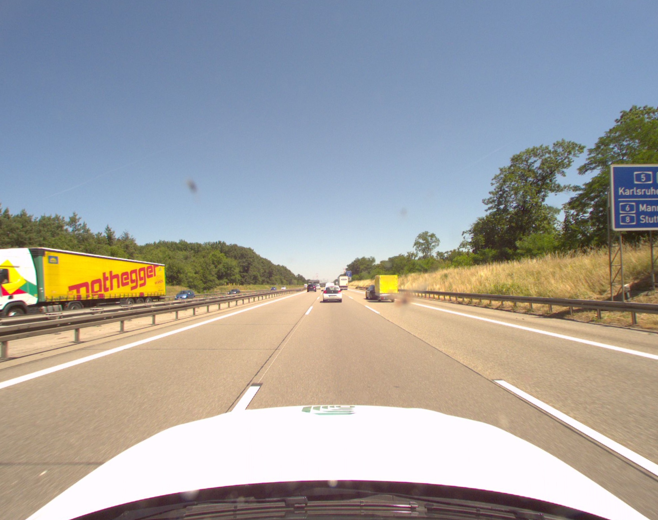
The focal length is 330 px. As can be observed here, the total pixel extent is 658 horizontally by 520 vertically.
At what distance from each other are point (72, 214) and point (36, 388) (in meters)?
75.9

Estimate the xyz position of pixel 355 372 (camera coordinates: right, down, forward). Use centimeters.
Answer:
(47, 194, 559)

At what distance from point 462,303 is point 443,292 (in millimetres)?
9665

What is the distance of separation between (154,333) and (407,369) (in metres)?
8.53

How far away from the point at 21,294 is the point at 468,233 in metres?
80.3

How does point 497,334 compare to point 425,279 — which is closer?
point 497,334

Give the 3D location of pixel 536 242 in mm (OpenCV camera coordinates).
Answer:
(23822, -1851, 38132)

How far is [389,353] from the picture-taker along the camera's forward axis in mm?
7061

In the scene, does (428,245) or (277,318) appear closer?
(277,318)

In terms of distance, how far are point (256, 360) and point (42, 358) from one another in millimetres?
4853

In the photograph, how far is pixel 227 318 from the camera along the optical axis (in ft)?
49.8

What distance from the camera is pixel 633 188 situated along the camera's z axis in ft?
42.7

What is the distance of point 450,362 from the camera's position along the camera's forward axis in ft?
20.3

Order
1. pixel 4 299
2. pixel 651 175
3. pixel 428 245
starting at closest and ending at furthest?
1. pixel 651 175
2. pixel 4 299
3. pixel 428 245

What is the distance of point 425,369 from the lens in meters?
5.75

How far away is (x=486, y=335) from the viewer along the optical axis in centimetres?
941

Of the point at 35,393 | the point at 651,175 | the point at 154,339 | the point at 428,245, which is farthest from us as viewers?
the point at 428,245

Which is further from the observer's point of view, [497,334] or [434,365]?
[497,334]

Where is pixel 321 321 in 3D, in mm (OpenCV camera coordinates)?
(-323, 2575, 13626)

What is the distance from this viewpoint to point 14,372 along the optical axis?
5.71 meters

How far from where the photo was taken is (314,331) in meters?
10.6

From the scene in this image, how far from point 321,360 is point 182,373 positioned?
103 inches

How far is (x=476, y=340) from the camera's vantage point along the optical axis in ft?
28.0
